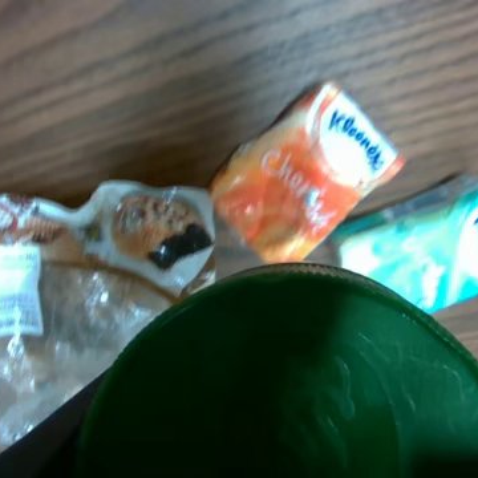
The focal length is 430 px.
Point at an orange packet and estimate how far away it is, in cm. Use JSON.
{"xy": [296, 178], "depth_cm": 18.0}
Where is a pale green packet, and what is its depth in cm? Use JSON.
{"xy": [425, 246], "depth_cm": 19.1}
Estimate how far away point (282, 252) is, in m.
0.190
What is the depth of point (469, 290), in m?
0.202
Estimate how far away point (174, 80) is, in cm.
19.2
